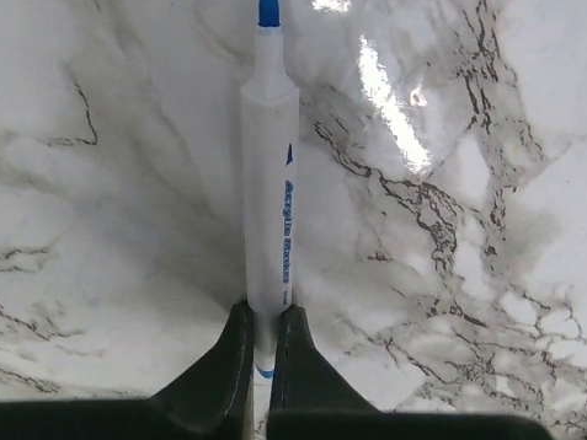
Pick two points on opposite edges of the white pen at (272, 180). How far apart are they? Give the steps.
Actual size ≈ 1.2 cm
Opposite edges: (244, 180), (295, 180)
Size in pixels = 295 − 244 = 51 px
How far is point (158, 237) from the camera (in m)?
0.13
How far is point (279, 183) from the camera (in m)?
0.11
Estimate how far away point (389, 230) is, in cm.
13.8
